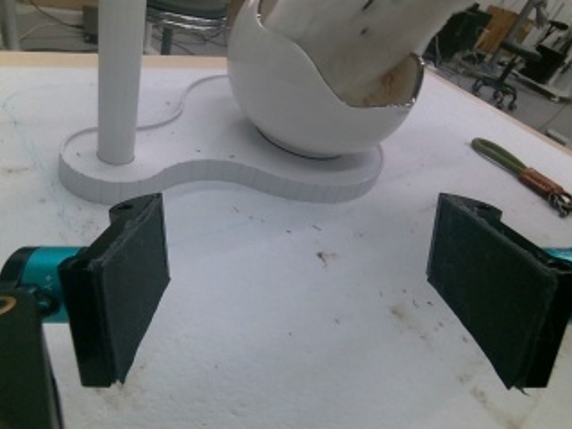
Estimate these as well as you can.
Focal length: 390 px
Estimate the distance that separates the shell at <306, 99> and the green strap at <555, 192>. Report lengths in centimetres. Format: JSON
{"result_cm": 30.5}
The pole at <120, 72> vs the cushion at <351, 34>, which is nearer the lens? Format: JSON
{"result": "pole"}
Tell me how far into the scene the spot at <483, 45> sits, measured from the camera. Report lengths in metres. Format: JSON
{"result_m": 3.381}
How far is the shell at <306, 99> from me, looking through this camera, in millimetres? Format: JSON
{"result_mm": 230}
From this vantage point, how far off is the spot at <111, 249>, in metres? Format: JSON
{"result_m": 0.074}
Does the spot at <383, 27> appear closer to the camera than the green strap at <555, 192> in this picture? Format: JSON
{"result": true}
